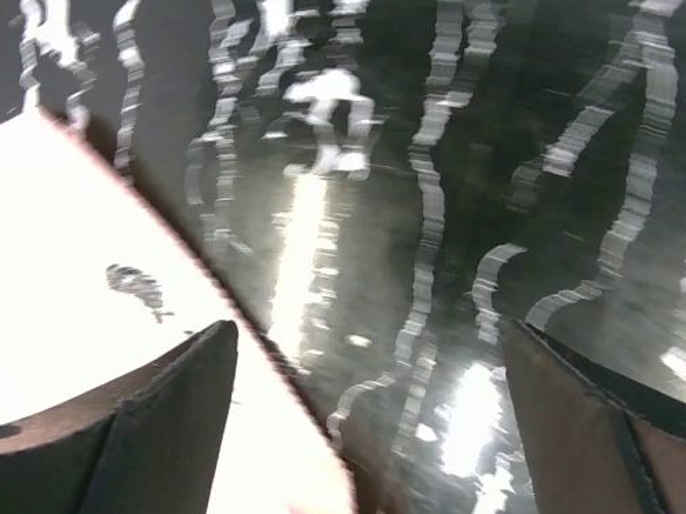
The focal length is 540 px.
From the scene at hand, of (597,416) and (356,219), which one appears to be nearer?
(597,416)

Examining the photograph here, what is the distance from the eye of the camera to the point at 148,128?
238 mm

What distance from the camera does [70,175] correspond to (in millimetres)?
253

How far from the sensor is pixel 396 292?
0.22 m

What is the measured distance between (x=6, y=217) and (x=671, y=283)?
295mm

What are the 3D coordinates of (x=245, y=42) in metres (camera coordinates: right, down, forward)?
(-0.039, -0.086, 0.220)

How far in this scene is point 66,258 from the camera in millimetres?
262

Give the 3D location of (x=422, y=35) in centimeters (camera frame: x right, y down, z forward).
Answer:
(3.0, -8.3, 20.0)

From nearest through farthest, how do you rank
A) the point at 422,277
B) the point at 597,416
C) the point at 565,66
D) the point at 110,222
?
1. the point at 597,416
2. the point at 565,66
3. the point at 422,277
4. the point at 110,222

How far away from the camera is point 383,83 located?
20.8cm

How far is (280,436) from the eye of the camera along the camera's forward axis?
0.25 meters

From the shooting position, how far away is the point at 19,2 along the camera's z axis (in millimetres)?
244

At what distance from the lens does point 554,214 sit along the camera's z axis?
0.651ft

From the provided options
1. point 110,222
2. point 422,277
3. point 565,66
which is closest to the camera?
point 565,66

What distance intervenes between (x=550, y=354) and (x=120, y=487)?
0.274ft

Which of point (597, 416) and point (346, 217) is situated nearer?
point (597, 416)

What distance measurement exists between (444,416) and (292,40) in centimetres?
16.5

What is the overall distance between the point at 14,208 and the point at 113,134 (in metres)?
0.07

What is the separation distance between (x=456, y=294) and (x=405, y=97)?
0.08 meters

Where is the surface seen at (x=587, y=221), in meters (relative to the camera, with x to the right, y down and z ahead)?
(0.091, -0.013, 0.196)

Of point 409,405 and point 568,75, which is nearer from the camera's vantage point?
point 568,75

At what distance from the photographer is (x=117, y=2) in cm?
23.2

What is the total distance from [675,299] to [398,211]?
109 mm
